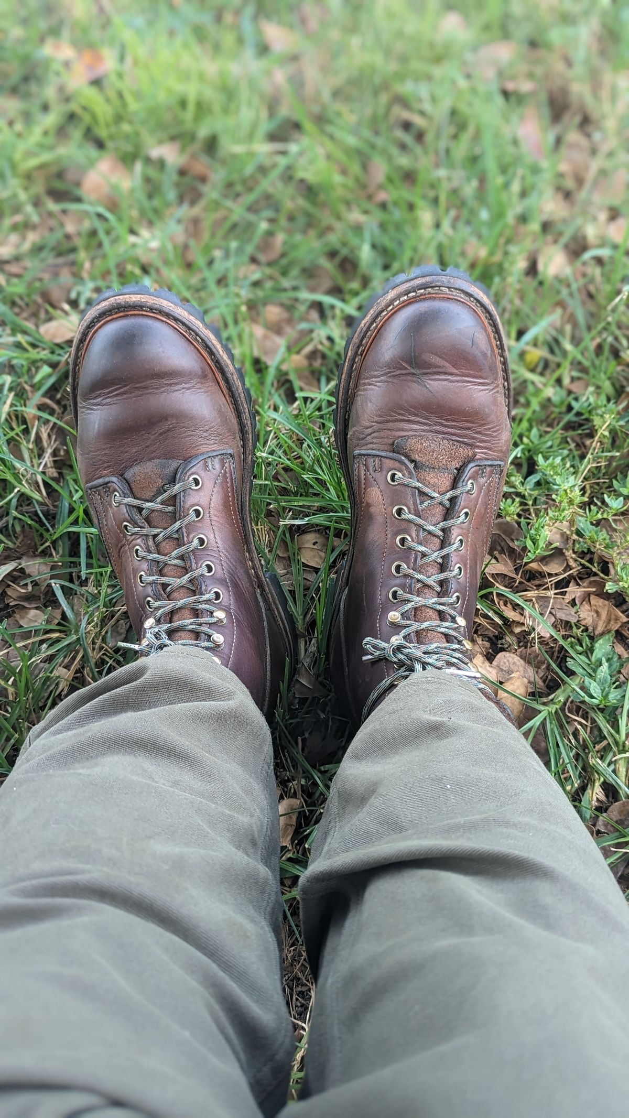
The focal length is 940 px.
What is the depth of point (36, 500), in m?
0.628
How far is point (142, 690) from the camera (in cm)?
46.6
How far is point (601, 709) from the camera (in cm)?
58.1
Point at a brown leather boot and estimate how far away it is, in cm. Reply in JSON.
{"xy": [418, 478], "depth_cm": 60.5}
